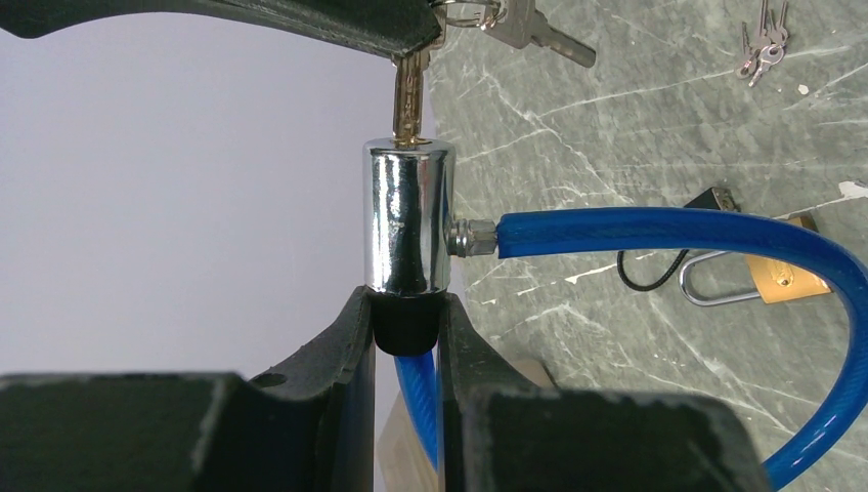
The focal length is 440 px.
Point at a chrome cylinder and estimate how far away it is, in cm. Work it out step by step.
Position in the image: (407, 173)
Edges: (409, 148), (409, 296)
Apparent size = 296 - 148 = 148 px
Physical size ≈ 3.9 cm
Distance = focal length * physical size / apparent size = 440 * 3.9 / 148 = 11.6 cm
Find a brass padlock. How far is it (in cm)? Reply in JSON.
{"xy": [785, 282], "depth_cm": 32.6}
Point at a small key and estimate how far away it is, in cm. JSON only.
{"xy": [522, 28], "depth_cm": 12.8}
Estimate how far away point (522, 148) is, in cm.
62.7
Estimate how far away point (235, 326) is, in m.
0.66
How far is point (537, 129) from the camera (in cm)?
59.6
